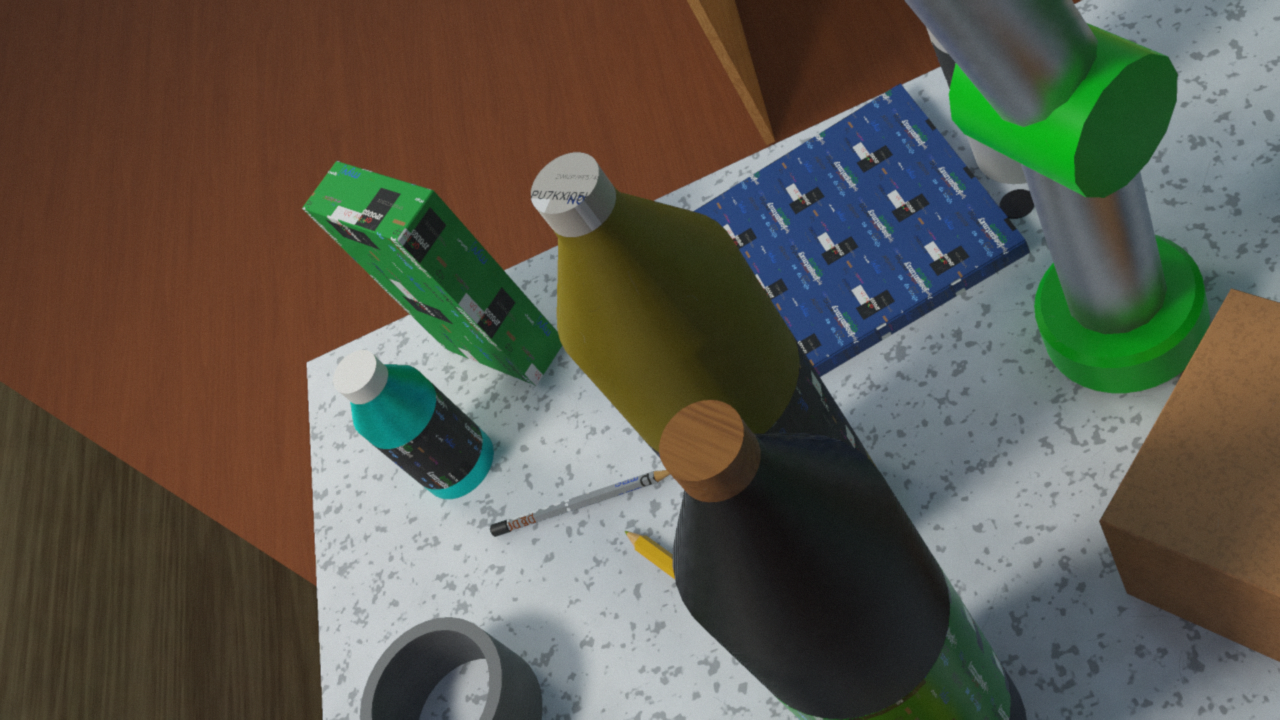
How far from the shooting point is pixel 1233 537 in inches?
23.20

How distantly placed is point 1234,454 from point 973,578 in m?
0.161

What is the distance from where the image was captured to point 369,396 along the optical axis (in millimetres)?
818

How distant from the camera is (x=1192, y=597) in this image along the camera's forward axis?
632 millimetres

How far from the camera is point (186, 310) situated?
97.51 inches

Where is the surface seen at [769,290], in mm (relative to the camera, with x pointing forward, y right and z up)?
(861, 81, 43)

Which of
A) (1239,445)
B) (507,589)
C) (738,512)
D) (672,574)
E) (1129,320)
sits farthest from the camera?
(507,589)

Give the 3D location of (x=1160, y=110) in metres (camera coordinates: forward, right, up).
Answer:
(0.598, 0.225, 0.108)

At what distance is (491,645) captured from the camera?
76.8 cm

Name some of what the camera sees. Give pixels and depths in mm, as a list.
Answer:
- bottle (821, 578): 477 mm
- coin (1017, 203): 830 mm

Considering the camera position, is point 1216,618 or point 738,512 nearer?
point 738,512

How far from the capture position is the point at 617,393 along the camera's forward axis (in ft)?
1.974

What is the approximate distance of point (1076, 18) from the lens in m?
0.557

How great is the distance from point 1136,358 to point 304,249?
6.301ft

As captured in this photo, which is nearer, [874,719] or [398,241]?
[874,719]

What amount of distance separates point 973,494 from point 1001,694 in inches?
5.73

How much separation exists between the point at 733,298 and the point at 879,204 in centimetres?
30.8

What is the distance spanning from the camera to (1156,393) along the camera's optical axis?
73.2 cm
